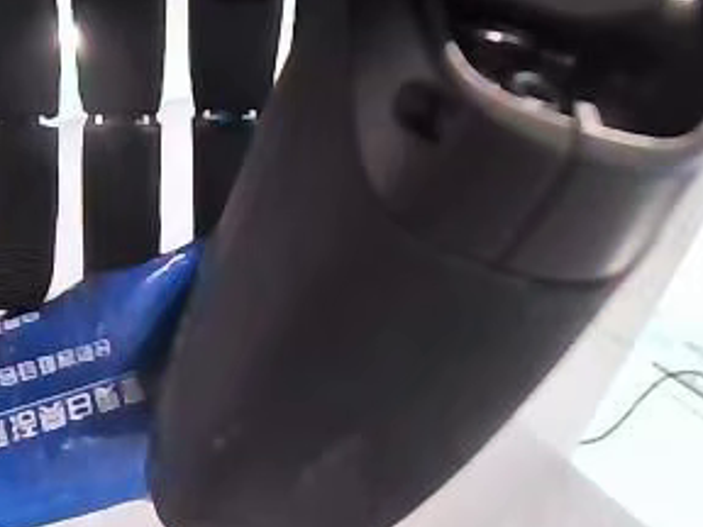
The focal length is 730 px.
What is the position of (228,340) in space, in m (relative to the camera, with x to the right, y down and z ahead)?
(-0.012, 0.008, 0.073)

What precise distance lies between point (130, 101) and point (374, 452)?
0.263ft

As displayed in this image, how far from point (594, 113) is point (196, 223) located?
0.261 feet

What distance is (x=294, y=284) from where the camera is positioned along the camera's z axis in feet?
0.21

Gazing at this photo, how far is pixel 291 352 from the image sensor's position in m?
0.07

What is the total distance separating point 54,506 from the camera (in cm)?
9.9

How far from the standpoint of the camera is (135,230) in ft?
0.43

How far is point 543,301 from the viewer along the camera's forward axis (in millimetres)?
61

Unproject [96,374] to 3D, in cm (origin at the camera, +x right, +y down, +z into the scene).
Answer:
(-3.6, 1.6, 10.1)

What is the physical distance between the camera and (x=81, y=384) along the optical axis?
100 millimetres

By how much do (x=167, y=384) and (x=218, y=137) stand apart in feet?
0.16

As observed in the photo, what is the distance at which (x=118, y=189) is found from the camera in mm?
128

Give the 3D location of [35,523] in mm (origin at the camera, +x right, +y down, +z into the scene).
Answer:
(-44, 37, 99)

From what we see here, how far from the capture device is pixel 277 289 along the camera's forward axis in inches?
2.61

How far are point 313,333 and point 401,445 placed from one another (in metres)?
0.01

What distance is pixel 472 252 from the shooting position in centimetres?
5.7

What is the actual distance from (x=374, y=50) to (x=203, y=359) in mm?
39
